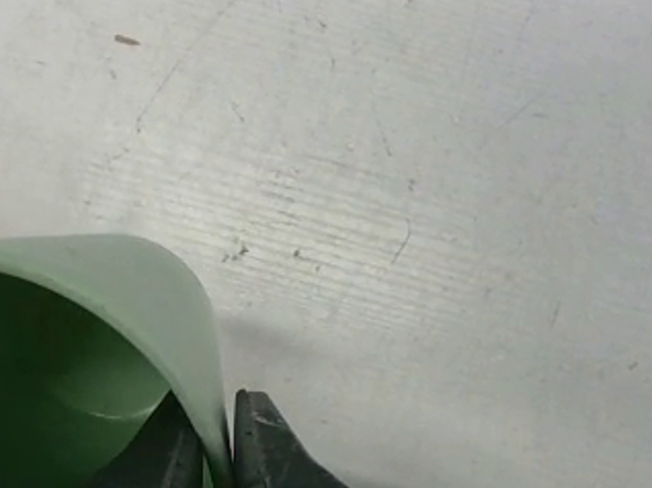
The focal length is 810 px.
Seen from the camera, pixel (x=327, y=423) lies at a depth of 34.3cm.
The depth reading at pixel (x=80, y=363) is 21.2cm.
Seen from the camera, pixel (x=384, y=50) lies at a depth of 36.2cm.
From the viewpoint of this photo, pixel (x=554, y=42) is 35.7cm away.
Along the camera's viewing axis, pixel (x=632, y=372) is 33.6cm out.
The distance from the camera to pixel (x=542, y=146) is 35.1cm.
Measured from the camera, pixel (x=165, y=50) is 37.1cm away.
